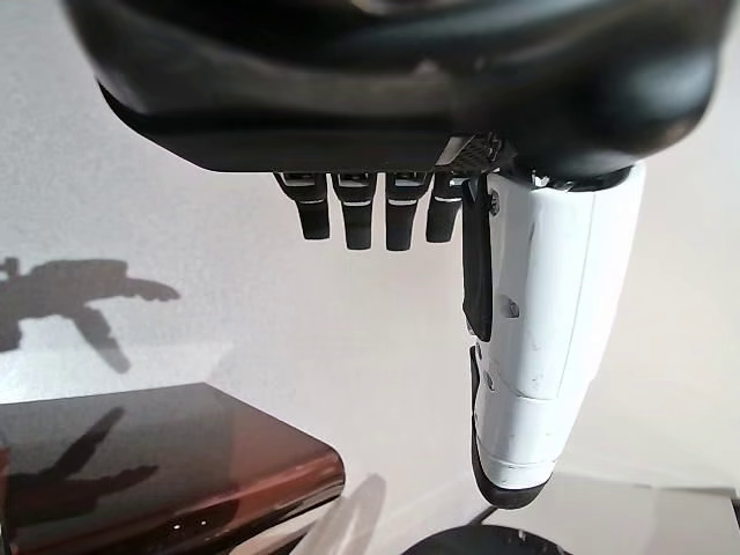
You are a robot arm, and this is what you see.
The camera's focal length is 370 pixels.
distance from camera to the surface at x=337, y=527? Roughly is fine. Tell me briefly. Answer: Roughly 798 millimetres from the viewpoint.
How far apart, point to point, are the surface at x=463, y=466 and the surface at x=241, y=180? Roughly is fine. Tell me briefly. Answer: 1054 millimetres or so.
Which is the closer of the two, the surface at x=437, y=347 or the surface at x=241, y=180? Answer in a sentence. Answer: The surface at x=241, y=180 is nearer the lens.
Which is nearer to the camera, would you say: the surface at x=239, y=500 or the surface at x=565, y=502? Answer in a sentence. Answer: That would be the surface at x=239, y=500.
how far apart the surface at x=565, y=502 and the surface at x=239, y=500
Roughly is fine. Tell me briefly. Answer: Roughly 1415 millimetres.
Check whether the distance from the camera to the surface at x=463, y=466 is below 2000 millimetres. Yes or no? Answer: yes
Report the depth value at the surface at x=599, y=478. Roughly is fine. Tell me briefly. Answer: Close to 1450 millimetres.
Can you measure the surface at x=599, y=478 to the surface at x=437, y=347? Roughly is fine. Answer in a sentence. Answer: That's roughly 938 millimetres.
